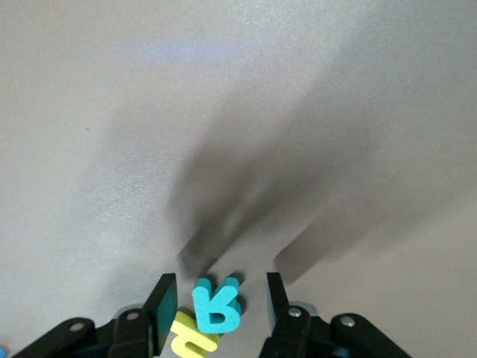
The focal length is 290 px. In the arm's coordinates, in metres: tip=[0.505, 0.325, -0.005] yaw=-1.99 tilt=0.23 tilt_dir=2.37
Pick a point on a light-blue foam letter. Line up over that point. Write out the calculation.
Light-blue foam letter: at (218, 309)
Spot straight below the gripper: (221, 285)
Offset right in the image ~ -0.001 m
Offset up in the image ~ -0.012 m
Image right, in the arm's axes = (cos(yaw), sin(yaw)) = (cos(-1.99), sin(-1.99)) = (-0.407, -0.913)
Image up, in the arm's axes = (-sin(yaw), cos(yaw)) = (0.913, -0.407)
Move = offset right * image right + offset up * image up = -0.001 * (-0.407, -0.913) + (-0.012) * (0.913, -0.407) = (-0.011, 0.006) m
New position = tip + move = (0.505, 0.325) + (-0.011, 0.006) = (0.494, 0.331) m
Distance to move = sqrt((-0.011)**2 + 0.006**2) = 0.013 m
Lined up before moving (within 0.02 m)? 0.013 < 0.02, so yes
